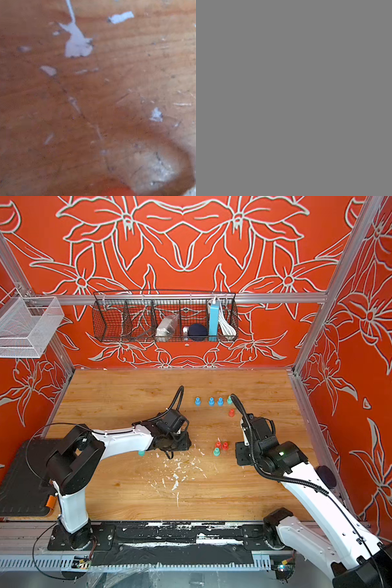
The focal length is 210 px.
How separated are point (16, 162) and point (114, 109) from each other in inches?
1.57

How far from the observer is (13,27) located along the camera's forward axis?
0.093 meters

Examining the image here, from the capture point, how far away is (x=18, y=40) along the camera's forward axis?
0.093 metres

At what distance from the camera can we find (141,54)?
0.310 feet

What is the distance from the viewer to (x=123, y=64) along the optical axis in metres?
0.095

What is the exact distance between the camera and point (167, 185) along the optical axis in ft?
0.330

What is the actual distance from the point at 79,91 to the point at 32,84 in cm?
1.7

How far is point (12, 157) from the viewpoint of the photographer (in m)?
0.097

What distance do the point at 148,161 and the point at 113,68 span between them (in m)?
0.043

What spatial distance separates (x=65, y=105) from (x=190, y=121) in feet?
0.185

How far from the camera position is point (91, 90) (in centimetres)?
9.5

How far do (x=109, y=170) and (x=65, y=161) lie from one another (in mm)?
18

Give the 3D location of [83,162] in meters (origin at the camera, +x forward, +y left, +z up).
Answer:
(0.098, 0.004, -0.025)

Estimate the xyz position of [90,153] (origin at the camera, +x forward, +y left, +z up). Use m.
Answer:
(0.098, 0.002, -0.022)

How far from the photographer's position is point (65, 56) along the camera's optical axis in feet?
0.308

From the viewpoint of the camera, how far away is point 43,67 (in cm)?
9.4

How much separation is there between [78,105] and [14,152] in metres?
0.027

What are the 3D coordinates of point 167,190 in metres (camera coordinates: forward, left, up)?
(0.101, -0.033, -0.042)
